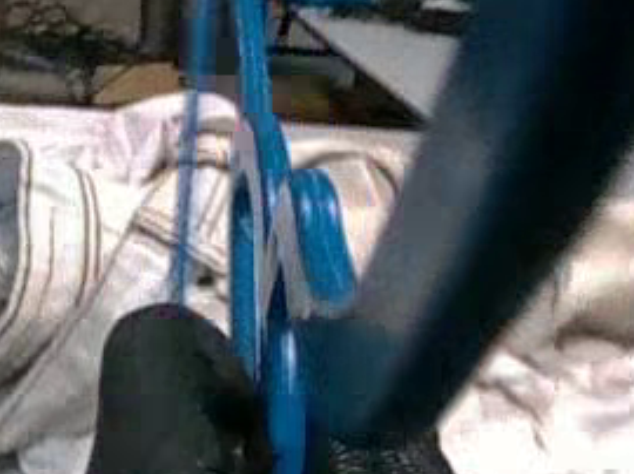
Input: What is the distance between the camera and the surface at (x=163, y=444)?
Output: approximately 68 mm
Input: Estimate how far from the lens the surface at (x=111, y=231) is.
Output: approximately 362 mm
Input: So how far away from us is the surface at (x=353, y=470) in this picture?
Output: approximately 67 mm
Input: Is the surface at (x=590, y=263) at a shallower depth than the surface at (x=484, y=8)? Answer yes or no.
Output: no
Input: How far would I have to move to get from the surface at (x=111, y=231) to the surface at (x=569, y=451) in a straight line?
Output: approximately 196 mm
